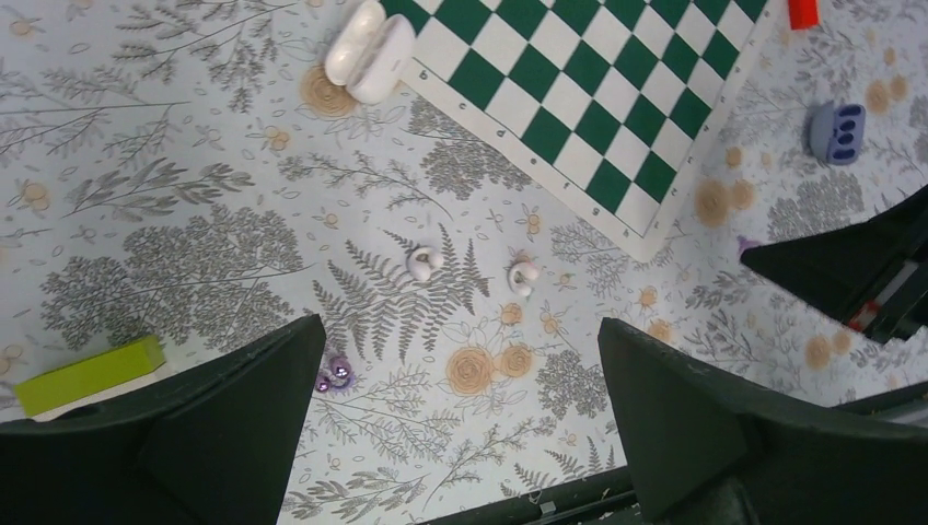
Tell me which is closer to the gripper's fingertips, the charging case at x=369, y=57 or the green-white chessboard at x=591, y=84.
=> charging case
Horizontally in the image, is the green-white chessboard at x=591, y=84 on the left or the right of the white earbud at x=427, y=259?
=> right
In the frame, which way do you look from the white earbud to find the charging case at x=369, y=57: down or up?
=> up
